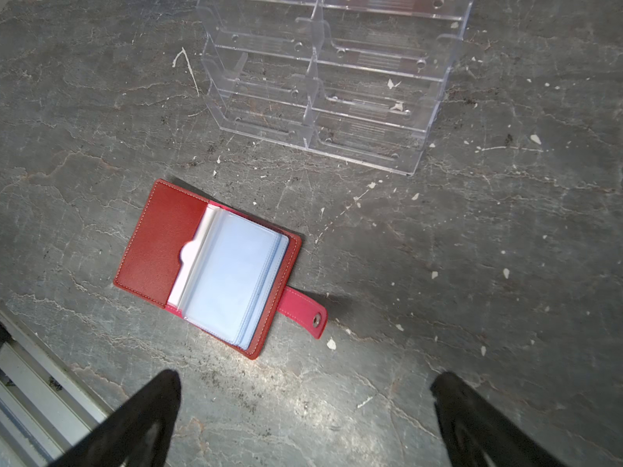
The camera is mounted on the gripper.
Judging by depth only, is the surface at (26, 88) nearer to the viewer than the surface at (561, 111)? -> No.
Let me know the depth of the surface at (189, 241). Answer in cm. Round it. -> Estimated at 25 cm.
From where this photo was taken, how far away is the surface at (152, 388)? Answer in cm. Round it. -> 8 cm, roughly.
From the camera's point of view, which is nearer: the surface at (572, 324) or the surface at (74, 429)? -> the surface at (572, 324)
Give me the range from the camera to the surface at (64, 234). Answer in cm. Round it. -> Its depth is about 29 cm.
